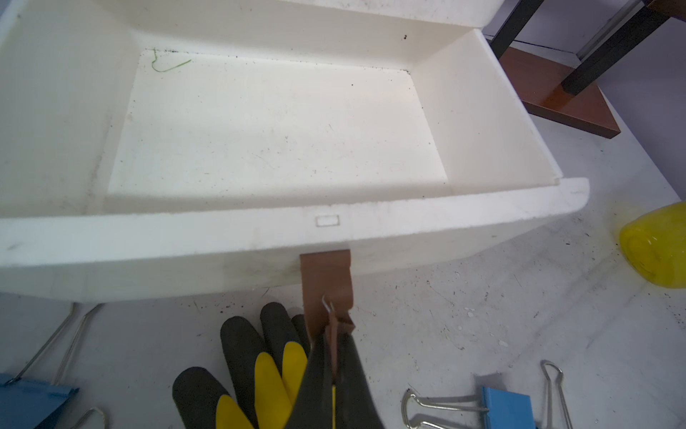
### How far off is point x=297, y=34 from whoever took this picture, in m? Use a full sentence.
The distance between the lens and point x=297, y=34 is 0.176 meters.

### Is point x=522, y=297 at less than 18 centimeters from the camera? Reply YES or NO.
NO

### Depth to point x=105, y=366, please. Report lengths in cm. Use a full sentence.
Relative to the camera, point x=105, y=366 sits at a depth of 16.8 centimeters.

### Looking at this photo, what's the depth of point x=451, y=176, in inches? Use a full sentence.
The depth of point x=451, y=176 is 7.1 inches.

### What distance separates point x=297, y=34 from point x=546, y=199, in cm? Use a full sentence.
The vector from point x=297, y=34 to point x=546, y=199 has a length of 18.2 centimeters.

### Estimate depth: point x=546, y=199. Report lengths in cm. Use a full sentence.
In camera coordinates, point x=546, y=199 has a depth of 10.7 centimeters.

